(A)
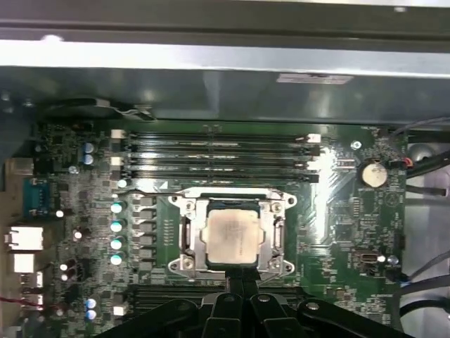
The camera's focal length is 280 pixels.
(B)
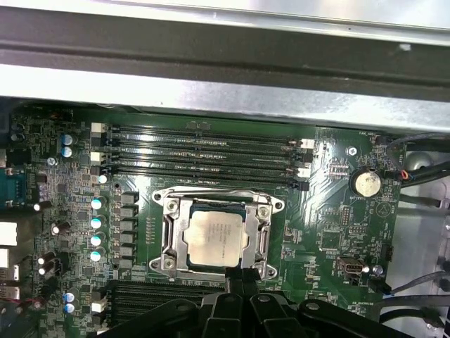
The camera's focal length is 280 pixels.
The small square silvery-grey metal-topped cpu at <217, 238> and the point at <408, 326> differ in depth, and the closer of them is the small square silvery-grey metal-topped cpu at <217, 238>.
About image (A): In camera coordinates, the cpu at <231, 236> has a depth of 221 millimeters.
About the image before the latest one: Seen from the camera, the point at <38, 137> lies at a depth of 222 millimeters.
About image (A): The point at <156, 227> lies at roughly 229 millimeters from the camera.
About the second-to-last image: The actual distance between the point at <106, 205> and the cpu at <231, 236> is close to 105 millimeters.
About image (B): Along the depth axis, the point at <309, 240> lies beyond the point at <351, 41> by 164 millimeters.
